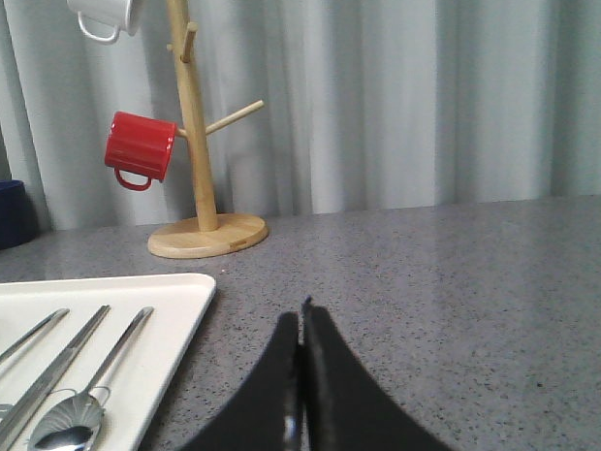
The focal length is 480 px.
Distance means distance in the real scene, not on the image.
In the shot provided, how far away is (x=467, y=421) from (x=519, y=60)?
0.515m

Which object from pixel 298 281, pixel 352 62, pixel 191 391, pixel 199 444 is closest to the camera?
pixel 199 444

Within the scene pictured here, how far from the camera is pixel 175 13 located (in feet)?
1.701

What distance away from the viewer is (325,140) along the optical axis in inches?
25.61

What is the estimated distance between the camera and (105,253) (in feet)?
1.895

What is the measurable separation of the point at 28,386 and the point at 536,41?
0.657m

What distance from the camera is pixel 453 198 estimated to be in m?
0.686

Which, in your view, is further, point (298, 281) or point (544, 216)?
point (544, 216)

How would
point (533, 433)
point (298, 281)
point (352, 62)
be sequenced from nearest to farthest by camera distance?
point (533, 433), point (298, 281), point (352, 62)

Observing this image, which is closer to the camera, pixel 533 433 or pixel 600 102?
pixel 533 433

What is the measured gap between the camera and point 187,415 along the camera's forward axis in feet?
0.937

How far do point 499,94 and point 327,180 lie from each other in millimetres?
255

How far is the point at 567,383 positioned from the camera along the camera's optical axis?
288 mm

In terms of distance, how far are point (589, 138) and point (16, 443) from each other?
0.716m

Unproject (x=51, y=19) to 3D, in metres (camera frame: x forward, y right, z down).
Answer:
(0.624, -0.327, -0.270)

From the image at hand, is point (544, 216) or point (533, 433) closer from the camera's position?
point (533, 433)

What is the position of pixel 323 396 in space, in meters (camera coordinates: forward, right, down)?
(0.078, 0.004, 0.028)

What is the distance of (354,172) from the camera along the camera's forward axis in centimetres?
67.4

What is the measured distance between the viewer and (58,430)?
0.265m

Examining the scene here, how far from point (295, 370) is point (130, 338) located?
322mm

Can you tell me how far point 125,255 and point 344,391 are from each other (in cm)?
53.2

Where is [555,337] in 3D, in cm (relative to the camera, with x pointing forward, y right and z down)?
(33.7, 17.7, 7.7)

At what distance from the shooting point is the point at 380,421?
2.73 inches
